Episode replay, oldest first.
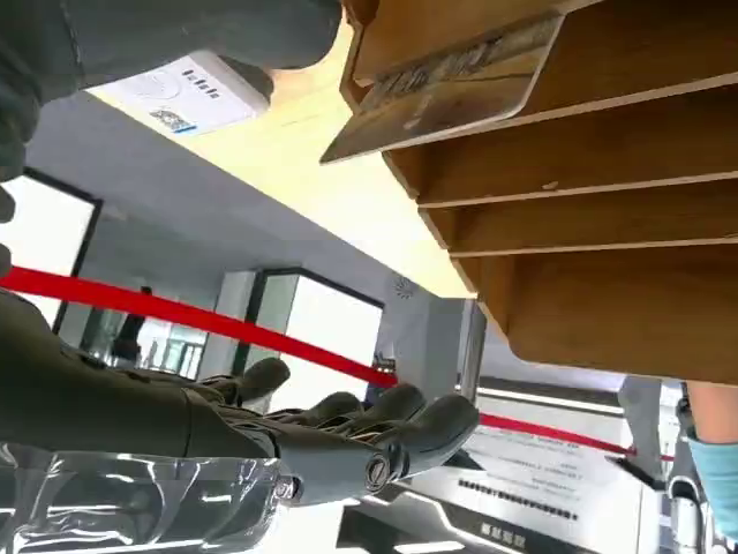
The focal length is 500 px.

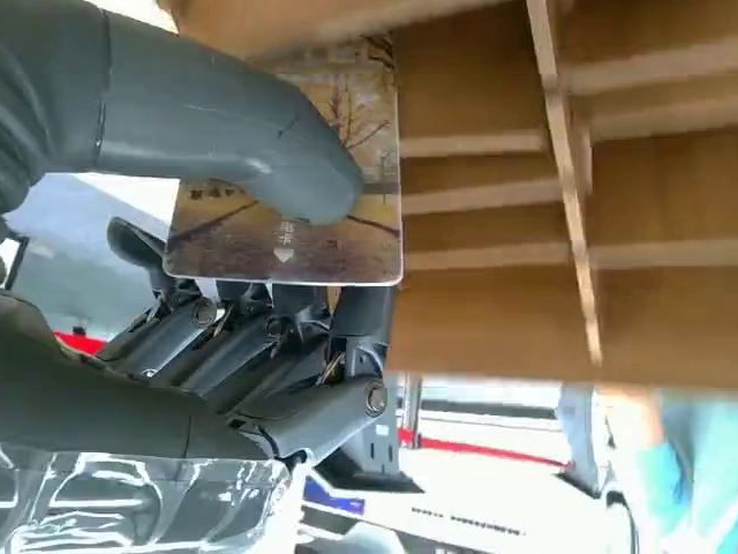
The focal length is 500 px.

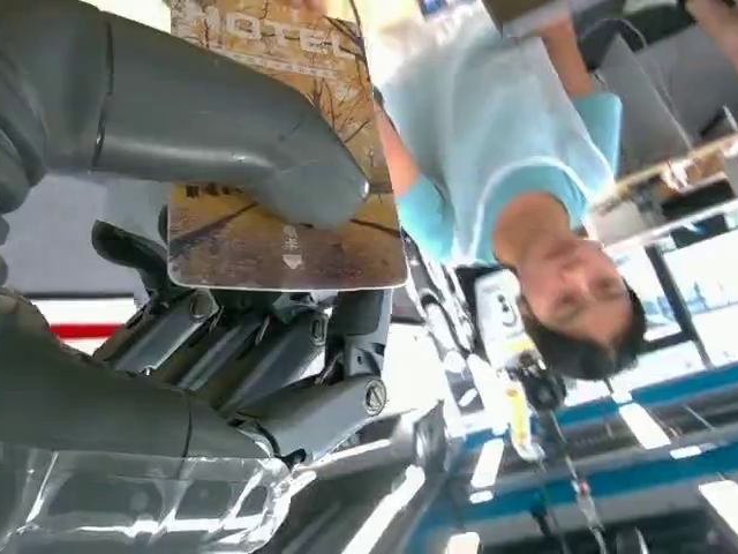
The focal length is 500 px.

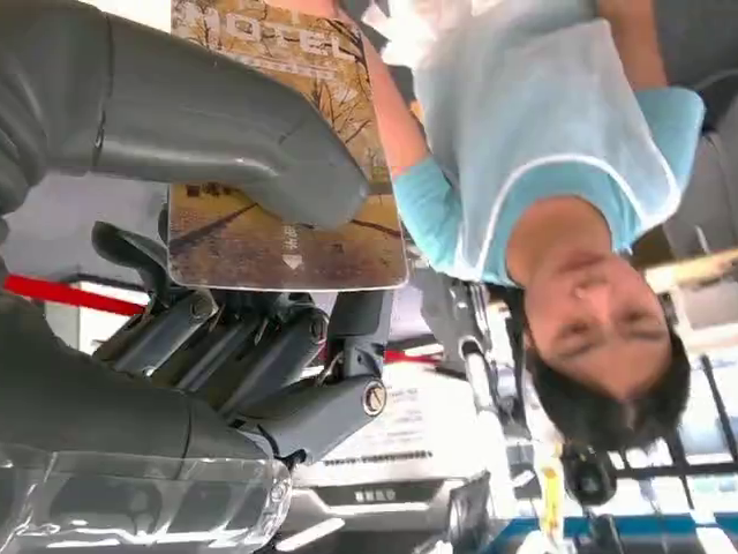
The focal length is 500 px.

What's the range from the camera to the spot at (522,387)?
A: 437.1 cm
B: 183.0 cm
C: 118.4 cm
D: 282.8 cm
B
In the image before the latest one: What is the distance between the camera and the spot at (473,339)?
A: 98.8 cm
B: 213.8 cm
B
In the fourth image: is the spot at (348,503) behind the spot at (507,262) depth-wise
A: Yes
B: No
A
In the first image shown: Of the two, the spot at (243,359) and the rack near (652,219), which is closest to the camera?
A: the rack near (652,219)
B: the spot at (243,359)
A
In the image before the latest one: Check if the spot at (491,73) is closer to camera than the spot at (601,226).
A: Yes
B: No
A
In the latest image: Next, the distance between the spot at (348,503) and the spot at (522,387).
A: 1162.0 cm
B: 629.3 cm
B
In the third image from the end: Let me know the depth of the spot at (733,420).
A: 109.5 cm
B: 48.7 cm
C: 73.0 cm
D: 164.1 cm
C
